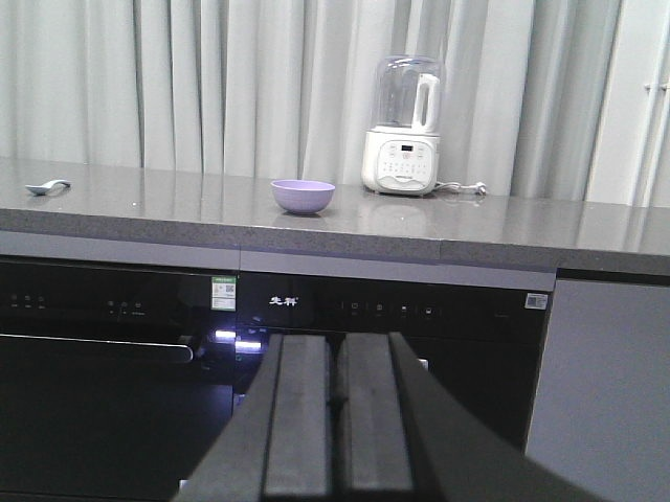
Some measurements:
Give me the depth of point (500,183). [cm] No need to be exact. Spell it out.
one hundred fifty-five centimetres

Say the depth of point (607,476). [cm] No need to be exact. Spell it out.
one hundred five centimetres

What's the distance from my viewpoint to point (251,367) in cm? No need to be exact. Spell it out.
ninety-nine centimetres

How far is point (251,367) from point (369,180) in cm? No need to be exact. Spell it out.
sixty-two centimetres

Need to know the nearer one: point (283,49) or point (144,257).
point (144,257)

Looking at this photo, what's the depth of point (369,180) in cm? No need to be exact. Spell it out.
one hundred thirty-nine centimetres

